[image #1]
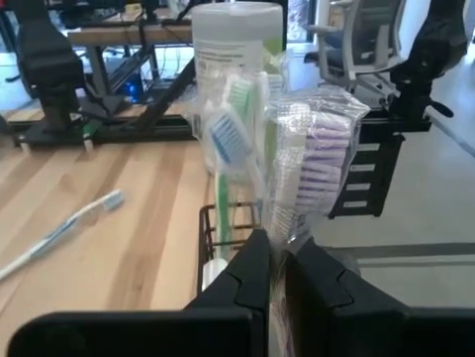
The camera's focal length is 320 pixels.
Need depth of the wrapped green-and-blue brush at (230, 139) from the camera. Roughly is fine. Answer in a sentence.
Seen from the camera, the wrapped green-and-blue brush at (230, 139) lies at a depth of 155 mm.

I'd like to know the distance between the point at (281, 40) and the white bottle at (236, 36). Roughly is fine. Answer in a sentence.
The distance separating the point at (281, 40) and the white bottle at (236, 36) is roughly 59 mm.

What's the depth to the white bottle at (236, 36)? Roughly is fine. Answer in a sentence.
The camera's distance to the white bottle at (236, 36) comes out to 341 mm.

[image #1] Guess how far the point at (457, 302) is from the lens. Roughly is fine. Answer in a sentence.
From the lens, the point at (457, 302) is about 1165 mm away.

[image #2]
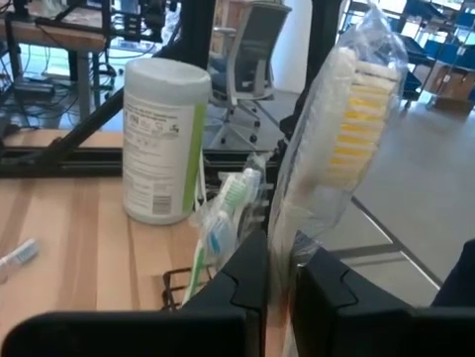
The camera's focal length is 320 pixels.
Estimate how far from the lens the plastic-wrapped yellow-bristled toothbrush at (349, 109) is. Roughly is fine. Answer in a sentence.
Along the camera's viewing axis, the plastic-wrapped yellow-bristled toothbrush at (349, 109) is 70 mm out.

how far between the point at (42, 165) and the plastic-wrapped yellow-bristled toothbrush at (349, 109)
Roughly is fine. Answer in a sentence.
Going straight from the point at (42, 165) to the plastic-wrapped yellow-bristled toothbrush at (349, 109) covers 552 mm.

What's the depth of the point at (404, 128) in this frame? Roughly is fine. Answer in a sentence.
The point at (404, 128) sits 4106 mm from the camera.

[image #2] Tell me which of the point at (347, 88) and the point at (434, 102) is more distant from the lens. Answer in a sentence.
Depth comparison of the point at (347, 88) and the point at (434, 102): the farther is the point at (434, 102).

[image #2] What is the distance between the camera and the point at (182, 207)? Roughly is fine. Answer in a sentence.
The z-distance from the camera to the point at (182, 207) is 469 mm.

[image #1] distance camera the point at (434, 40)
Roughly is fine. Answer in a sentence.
The depth of the point at (434, 40) is 470 mm.

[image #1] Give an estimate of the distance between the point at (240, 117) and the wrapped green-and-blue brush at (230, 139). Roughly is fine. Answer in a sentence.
distance from the point at (240, 117) to the wrapped green-and-blue brush at (230, 139) is roughly 12 mm

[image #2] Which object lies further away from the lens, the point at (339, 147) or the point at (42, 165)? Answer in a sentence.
Of the pair the point at (339, 147) and the point at (42, 165), the one farther out is the point at (42, 165).

